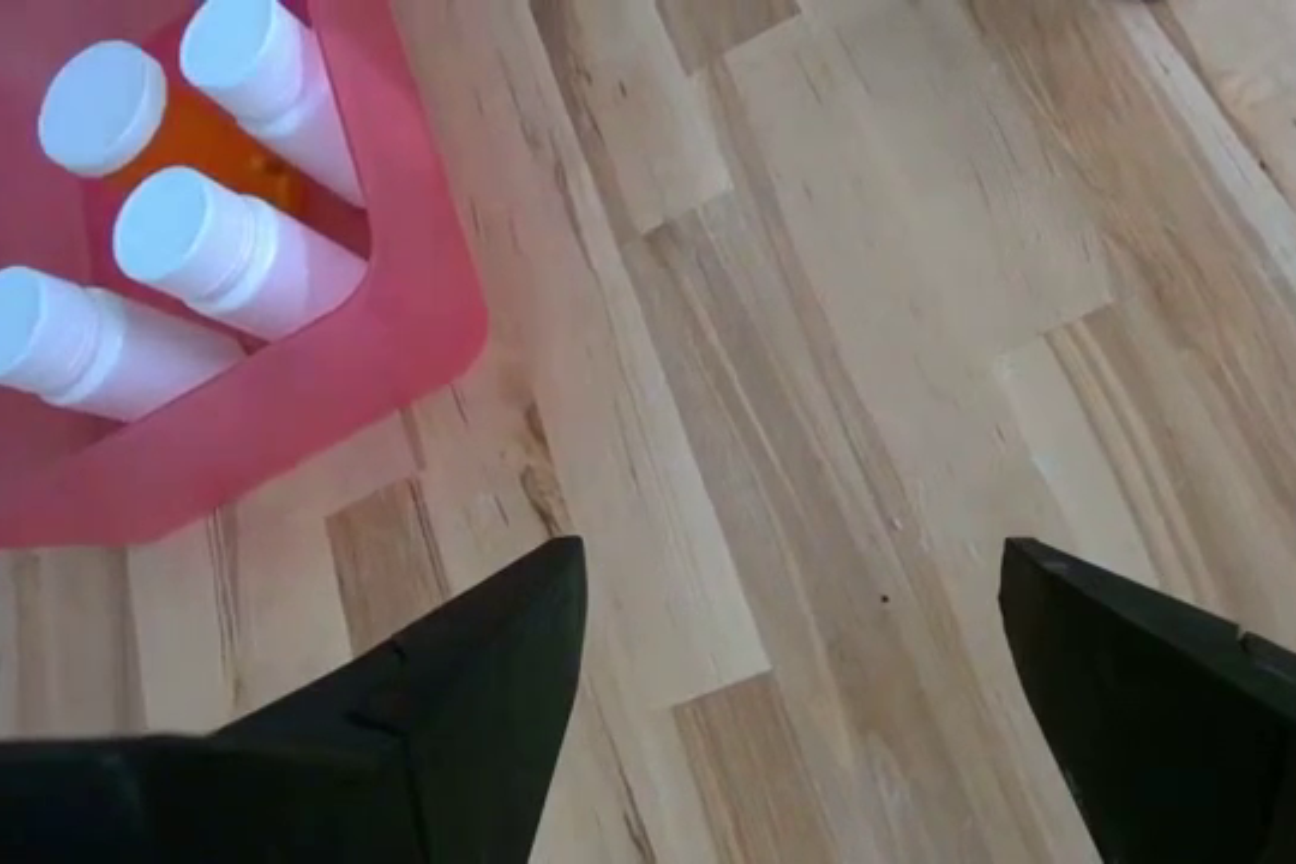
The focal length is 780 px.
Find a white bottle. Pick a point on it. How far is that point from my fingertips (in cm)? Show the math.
Where the fingertips would meet: pixel (807, 566), depth ≈ 10.9 cm
White bottle: pixel (58, 339), depth ≈ 22.9 cm
Ahead = object depth − fingertip depth = 22.9 − 10.9 = 12.0 cm
Right of the fingertips ≈ -21.1 cm
Down from the fingertips ≈ -4.7 cm
Total distance = √(ahead² + right² + down²) = √(12.0² + (-21.1)² + (-4.7)²) = 24.7 cm
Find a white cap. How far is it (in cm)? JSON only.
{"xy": [106, 94], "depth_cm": 24.5}
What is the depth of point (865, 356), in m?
0.23
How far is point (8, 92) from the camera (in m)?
0.34
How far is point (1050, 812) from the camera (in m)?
0.19
